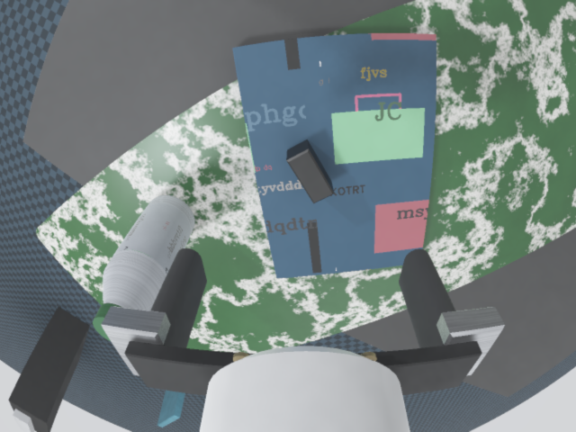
depth order the block seen at (310, 171) vs point (478, 202) - farther = point (478, 202)
depth at the bottle seen at (145, 256) (mm) = 216
Distance (the book seen at (354, 139), the block seen at (310, 171)) (mm) = 46
which nearer point (29, 180) or the book seen at (354, 139) = book seen at (354, 139)
distance from camera to point (477, 29) (mm) = 195
deeper object, point (494, 148) vs point (250, 66) = point (494, 148)
lens-to-point (474, 301) distance (mm) = 370
Euclidean the bottle seen at (145, 256)–point (29, 8) (mm) = 1404
